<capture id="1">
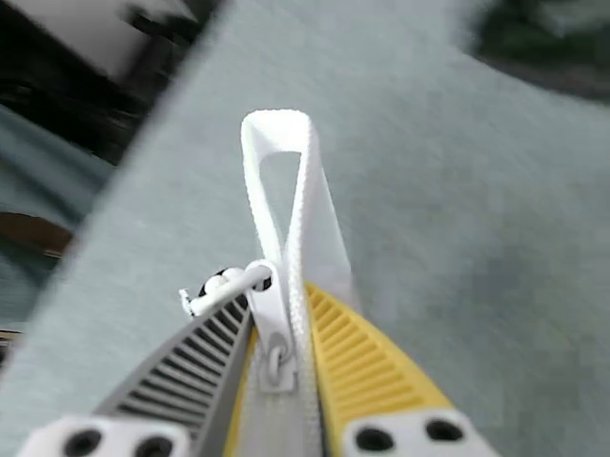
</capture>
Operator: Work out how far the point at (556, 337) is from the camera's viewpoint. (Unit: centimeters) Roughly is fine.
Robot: 28
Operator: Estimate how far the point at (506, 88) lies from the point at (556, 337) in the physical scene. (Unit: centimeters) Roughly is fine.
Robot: 19
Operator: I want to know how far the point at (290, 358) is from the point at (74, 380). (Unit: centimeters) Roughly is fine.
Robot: 41
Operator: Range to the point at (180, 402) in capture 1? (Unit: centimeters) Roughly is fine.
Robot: 10
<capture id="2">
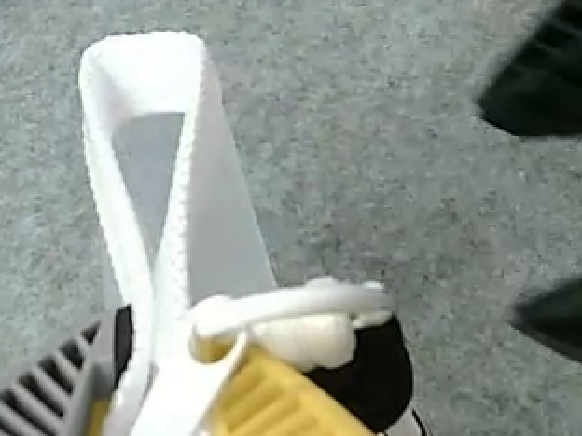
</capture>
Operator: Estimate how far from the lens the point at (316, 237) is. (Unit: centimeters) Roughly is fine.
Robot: 37
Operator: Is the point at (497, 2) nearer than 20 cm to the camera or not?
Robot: no
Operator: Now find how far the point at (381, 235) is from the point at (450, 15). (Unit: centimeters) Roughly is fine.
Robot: 13
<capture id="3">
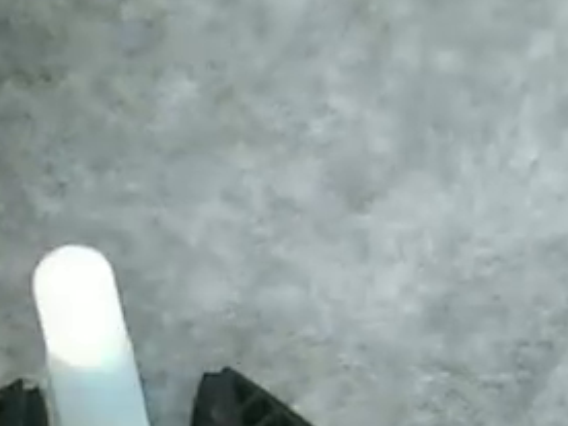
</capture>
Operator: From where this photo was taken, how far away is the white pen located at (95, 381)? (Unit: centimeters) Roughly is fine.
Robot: 13
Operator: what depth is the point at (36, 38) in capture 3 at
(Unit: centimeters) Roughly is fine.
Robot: 12
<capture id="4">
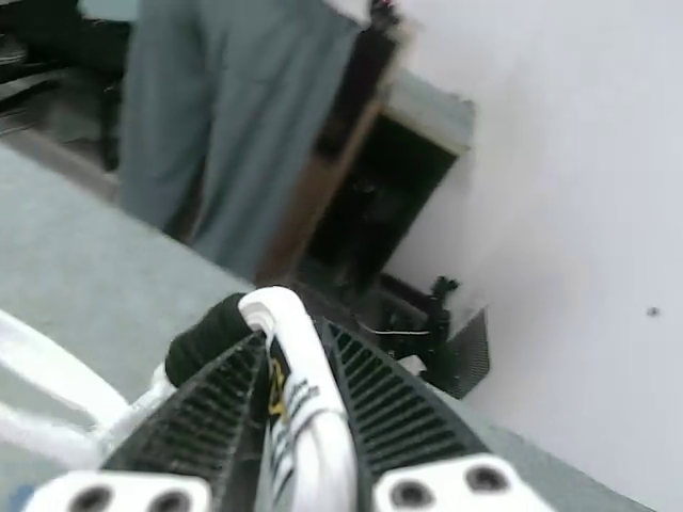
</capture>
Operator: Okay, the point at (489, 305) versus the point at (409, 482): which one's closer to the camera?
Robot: point at (409, 482)
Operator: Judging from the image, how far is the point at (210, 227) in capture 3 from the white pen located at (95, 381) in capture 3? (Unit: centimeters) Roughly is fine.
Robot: 3
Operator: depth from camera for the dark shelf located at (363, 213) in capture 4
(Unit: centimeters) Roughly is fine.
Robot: 168
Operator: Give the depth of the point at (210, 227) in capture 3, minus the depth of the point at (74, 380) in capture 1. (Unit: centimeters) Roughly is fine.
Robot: -32
